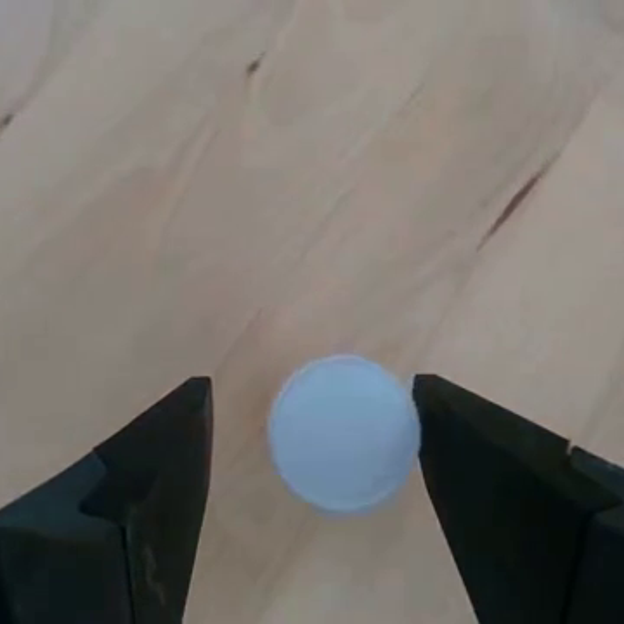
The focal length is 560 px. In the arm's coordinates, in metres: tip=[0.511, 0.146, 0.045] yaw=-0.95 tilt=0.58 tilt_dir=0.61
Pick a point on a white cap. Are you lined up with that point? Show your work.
White cap: at (345, 425)
Where the gripper would land: (321, 403)
Gap right in the image ≈ 0.003 m
Gap up in the image ≈ -0.005 m
Image right, in the arm's axes = (cos(yaw), sin(yaw)) = (cos(-0.95), sin(-0.95)) = (0.582, -0.813)
Image up, in the arm's axes = (-sin(yaw), cos(yaw)) = (0.813, 0.582)
Move = gap right × image right + gap up × image up = 0.003 × (0.582, -0.813) + (-0.005) × (0.813, 0.582) = (-0.002, -0.005) m
New position = tip + move = (0.511, 0.146) + (-0.002, -0.005) = (0.509, 0.141) m
Length of the move = √((-0.002)² + (-0.005)²) = 0.005 m
Lined up (within 0.02 m)? 0.005 < 0.02, so yes
